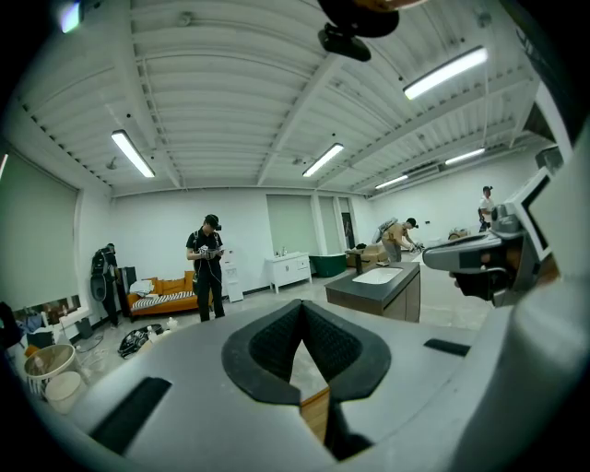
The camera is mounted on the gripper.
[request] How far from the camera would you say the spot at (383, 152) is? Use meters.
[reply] 2.74 m
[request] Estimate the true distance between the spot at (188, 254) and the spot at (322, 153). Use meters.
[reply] 2.94 m
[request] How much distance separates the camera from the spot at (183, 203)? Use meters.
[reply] 2.58 m
